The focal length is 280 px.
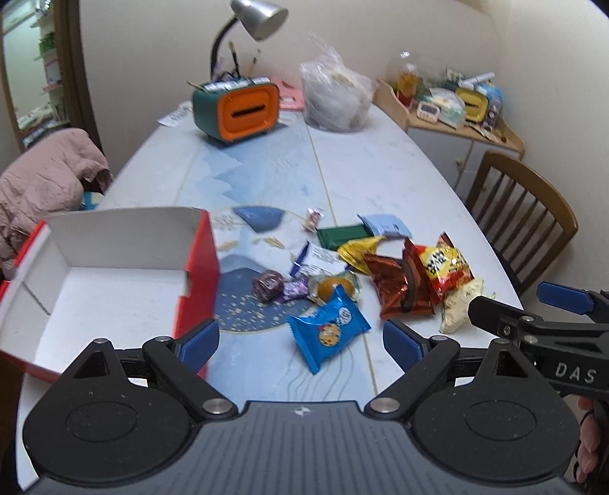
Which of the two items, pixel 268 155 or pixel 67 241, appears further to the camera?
pixel 268 155

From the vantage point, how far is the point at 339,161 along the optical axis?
636mm

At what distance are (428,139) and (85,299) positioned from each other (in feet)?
3.370

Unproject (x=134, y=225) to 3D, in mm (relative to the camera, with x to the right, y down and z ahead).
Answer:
(-222, -37, 331)

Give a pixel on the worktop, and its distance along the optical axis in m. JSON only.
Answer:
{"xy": [380, 160], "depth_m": 0.660}

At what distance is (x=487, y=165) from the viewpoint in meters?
0.848

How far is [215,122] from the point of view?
594 millimetres

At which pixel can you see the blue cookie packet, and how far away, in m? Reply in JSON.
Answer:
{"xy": [327, 328], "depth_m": 0.302}

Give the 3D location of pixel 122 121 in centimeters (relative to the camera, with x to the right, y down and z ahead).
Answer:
(-80.4, -59.7, 99.6)

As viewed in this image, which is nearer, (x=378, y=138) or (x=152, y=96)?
(x=378, y=138)

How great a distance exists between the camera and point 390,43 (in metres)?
0.865

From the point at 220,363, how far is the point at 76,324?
0.748 feet

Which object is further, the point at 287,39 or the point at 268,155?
the point at 287,39

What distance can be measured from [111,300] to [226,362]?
0.643 feet

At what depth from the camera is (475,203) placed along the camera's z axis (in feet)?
3.254

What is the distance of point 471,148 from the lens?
876mm

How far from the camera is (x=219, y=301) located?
0.360 m

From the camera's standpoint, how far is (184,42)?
804mm

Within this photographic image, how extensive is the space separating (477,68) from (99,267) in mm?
1517
